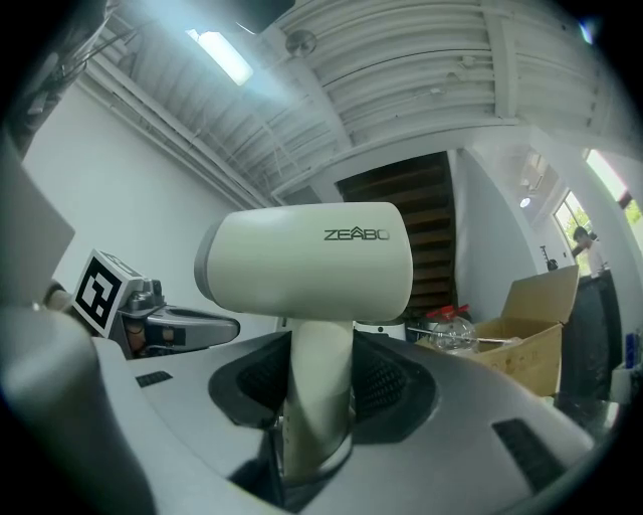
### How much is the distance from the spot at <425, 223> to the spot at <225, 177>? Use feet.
8.2 feet

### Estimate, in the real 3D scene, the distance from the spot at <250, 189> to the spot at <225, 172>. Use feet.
1.2 feet

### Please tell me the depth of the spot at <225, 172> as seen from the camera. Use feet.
4.8 feet

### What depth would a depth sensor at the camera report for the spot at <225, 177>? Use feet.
5.2 feet

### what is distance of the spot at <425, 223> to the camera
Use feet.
5.3 feet

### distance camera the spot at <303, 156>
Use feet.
5.2 feet

